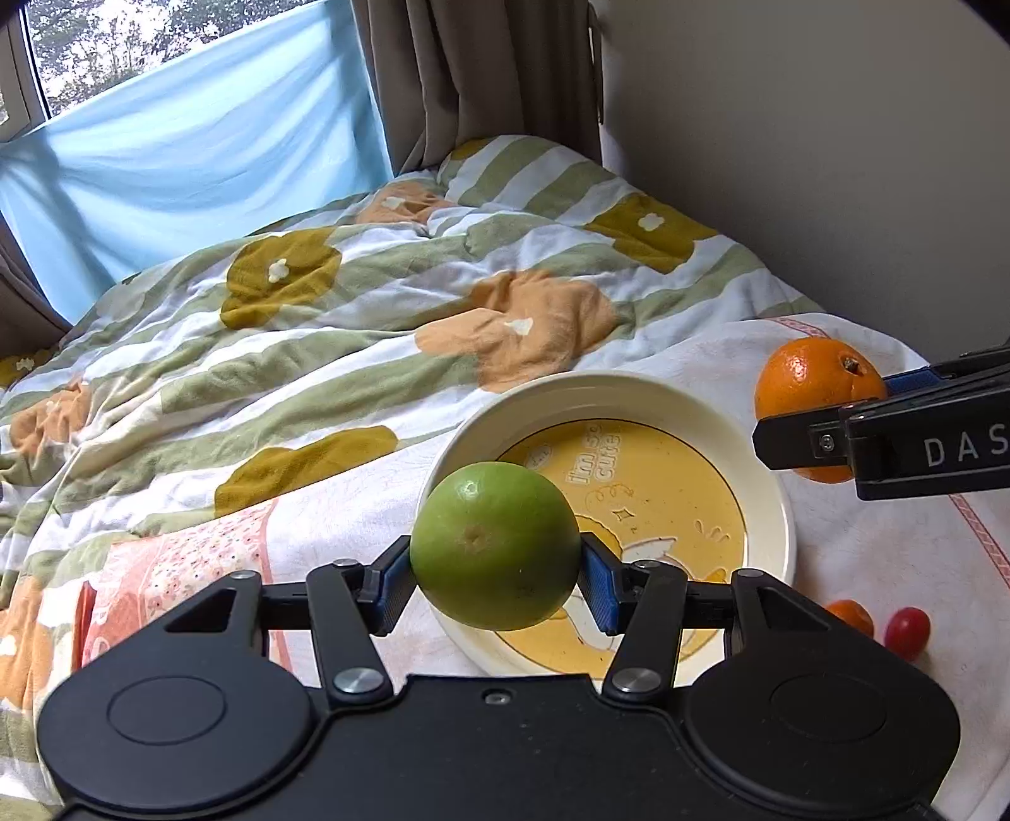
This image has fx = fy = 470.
toward the cream bowl at pixel (774, 506), the camera-relative depth direction for the green round fruit at pixel (497, 547): farther
The cream bowl at pixel (774, 506) is placed, relative to the green round fruit at pixel (497, 547), to the right in this shot.
